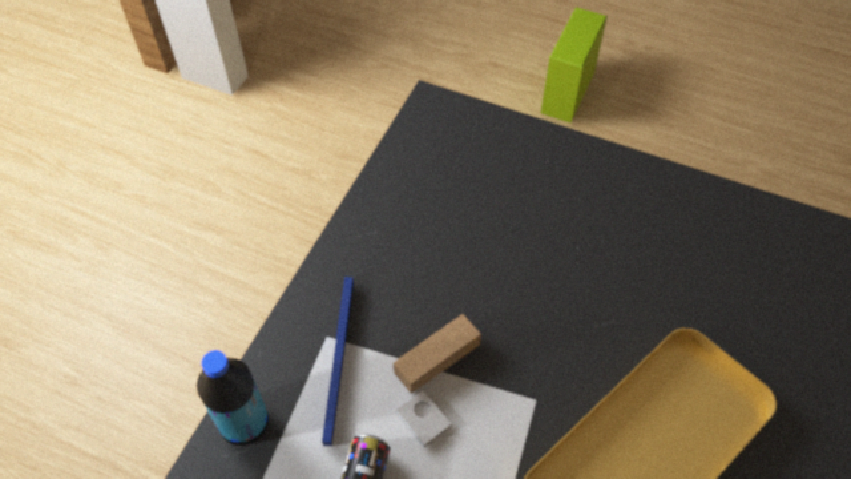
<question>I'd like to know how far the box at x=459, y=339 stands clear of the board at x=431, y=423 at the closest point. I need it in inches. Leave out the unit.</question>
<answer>0.3</answer>
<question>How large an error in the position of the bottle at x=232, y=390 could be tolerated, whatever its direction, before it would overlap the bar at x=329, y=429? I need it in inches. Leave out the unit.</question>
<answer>3.2</answer>
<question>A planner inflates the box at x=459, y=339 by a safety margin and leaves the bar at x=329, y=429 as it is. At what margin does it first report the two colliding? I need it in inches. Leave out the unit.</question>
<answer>2.9</answer>
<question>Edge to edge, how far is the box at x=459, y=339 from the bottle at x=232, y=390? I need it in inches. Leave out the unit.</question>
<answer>7.3</answer>
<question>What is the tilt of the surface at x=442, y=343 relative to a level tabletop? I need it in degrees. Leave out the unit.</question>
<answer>0</answer>
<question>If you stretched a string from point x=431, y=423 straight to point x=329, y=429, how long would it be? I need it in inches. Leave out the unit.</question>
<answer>5.5</answer>
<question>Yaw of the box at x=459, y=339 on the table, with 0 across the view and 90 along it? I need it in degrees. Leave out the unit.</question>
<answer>38</answer>
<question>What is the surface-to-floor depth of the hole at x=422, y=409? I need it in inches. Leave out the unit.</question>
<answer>0.3</answer>
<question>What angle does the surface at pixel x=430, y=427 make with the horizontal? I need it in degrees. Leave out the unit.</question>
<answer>1</answer>
